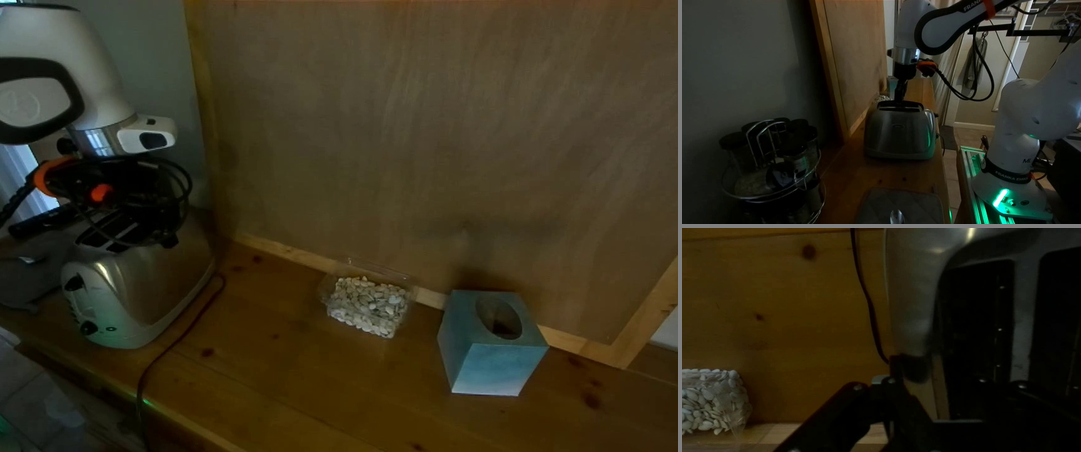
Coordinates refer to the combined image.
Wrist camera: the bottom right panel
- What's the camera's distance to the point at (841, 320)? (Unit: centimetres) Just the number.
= 31.1
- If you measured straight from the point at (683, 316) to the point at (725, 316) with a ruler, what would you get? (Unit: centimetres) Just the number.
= 6.1
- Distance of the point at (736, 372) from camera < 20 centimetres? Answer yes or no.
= No.
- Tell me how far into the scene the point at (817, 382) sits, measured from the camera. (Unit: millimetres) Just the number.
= 363
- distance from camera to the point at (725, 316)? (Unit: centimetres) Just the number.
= 31.8
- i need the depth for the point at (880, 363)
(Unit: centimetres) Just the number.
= 34.0
